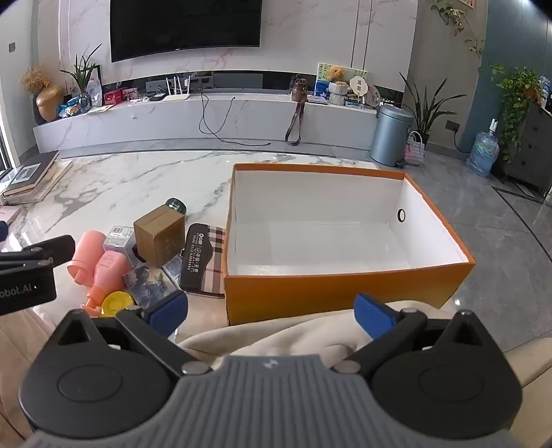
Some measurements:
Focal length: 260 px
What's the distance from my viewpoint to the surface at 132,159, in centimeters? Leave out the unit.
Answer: 65.9
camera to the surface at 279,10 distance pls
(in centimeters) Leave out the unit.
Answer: 137.1
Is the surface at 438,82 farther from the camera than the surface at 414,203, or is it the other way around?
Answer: surface at 438,82
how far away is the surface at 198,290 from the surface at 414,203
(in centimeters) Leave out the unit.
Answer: 36.5
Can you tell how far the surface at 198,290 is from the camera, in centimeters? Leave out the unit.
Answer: 28.3
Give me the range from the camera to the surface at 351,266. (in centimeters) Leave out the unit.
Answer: 39.9
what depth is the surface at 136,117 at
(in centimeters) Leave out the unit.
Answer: 169.0
